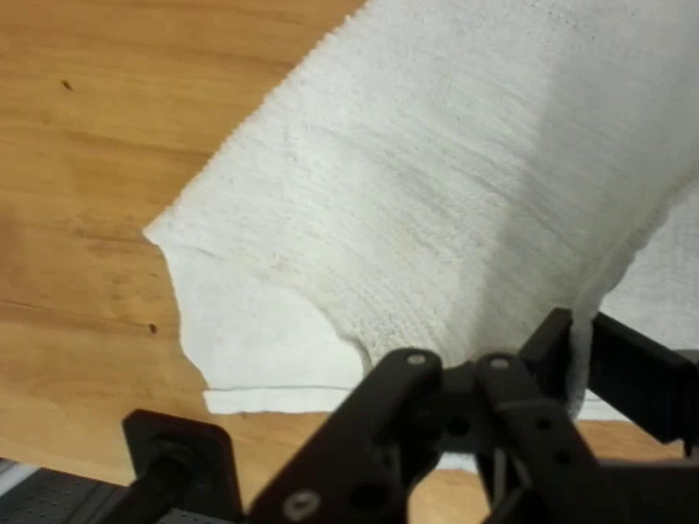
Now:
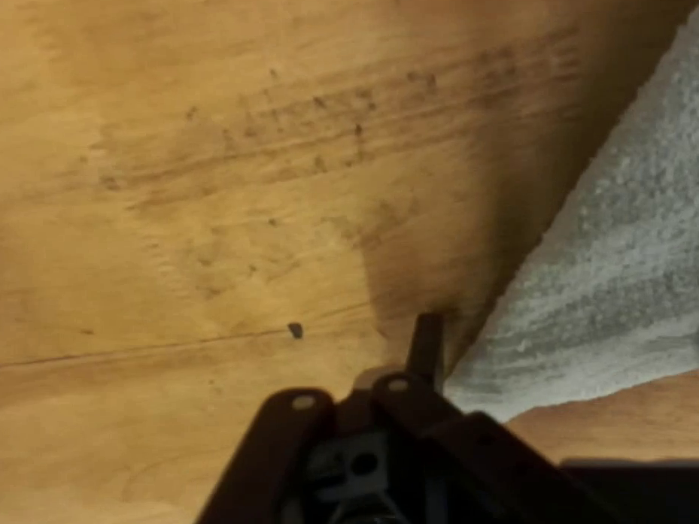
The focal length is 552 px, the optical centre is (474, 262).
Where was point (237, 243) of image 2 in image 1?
[134, 278]
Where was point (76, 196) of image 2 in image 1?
[63, 233]
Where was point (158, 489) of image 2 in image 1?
[53, 393]
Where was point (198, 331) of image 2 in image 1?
[102, 313]
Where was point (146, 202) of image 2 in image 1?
[96, 247]
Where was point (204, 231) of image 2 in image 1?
[119, 268]
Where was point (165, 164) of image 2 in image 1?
[110, 234]
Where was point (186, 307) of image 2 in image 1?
[100, 300]
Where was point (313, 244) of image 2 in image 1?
[169, 291]
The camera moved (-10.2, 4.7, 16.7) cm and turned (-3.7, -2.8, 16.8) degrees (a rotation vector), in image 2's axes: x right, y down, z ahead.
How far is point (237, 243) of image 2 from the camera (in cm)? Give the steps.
Same point in image 1: (134, 278)
Lens distortion: small
Corrected for the turn = (134, 278) rotated by (3.7, 2.8, -16.8) degrees = (185, 333)
Disparity in y = 333 − 243 = 90 px
Pixels from centre = 333 − 262 = 71 px
Depth = (focal length × move down − pixels from centre × move ahead) ÷ disparity = (552 × 4.7 − 71 × 16.7) ÷ 90 = (2594.4 − 1185.7) ÷ 90 = 1408.7 ÷ 90 = 15.7 cm
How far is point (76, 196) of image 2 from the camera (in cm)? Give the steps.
Same point in image 1: (63, 233)
Lens distortion: small
Corrected for the turn = (63, 233) rotated by (3.7, 2.8, -16.8) degrees = (107, 311)
Disparity in y = 311 − 196 = 115 px
Pixels from centre = 311 − 262 = 49 px
Depth = (focal length × move down − pixels from centre × move ahead) ÷ disparity = (552 × 4.7 − 49 × 16.7) ÷ 115 = (2594.4 − 818.3) ÷ 115 = 1776.1 ÷ 115 = 15.4 cm
